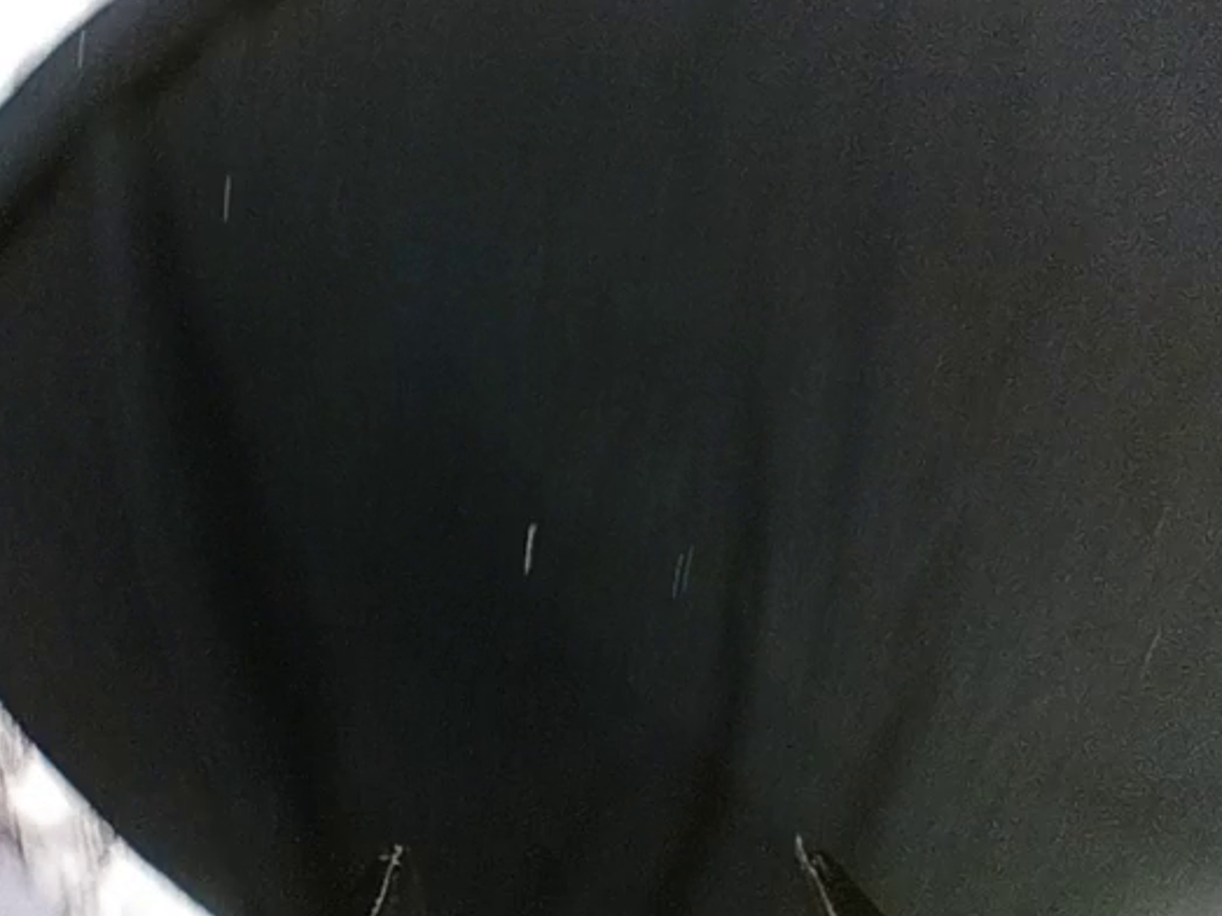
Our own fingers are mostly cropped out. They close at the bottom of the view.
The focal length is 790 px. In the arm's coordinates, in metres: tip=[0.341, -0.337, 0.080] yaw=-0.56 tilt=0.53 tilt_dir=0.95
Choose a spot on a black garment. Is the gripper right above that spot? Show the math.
Black garment: at (575, 405)
Going straight down, the gripper lands at: (591, 766)
Offset right in the picture ≈ -0.002 m
Offset up in the picture ≈ 0.078 m
Picture right, in the arm's axes = (cos(yaw), sin(yaw)) = (cos(-0.56), sin(-0.56)) = (0.847, -0.531)
Picture up, in the arm's axes = (-sin(yaw), cos(yaw)) = (0.531, 0.847)
Move = offset right * picture right + offset up * picture up = -0.002 * (0.847, -0.531) + 0.078 * (0.531, 0.847) = (0.040, 0.067) m
Goal = tip + move = (0.341, -0.337) + (0.040, 0.067) = (0.381, -0.270) m
Length of the move = sqrt(0.040^2 + 0.067^2) = 0.078 m
Lined up (within 0.02 m)? 0.078 >= 0.02, so no
